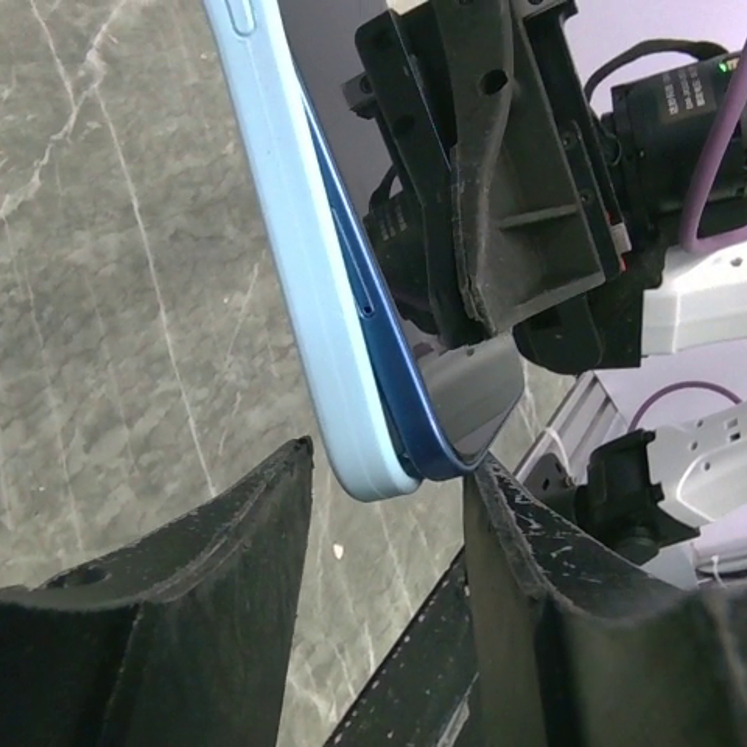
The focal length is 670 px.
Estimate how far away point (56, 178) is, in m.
0.39
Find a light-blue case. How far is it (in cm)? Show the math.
Pixel: (268, 94)
Opposite edges: (274, 256), (337, 237)
Span in pixels = √((337 - 274)² + (256 - 237)²) = 66 px
True span ≈ 1.1 cm
Depth = focal length × true span / span in pixels = 670 × 1.1 / 66 = 11.2 cm
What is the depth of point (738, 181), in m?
0.27
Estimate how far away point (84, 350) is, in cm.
36.4
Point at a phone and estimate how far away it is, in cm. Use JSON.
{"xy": [452, 389], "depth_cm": 13.4}
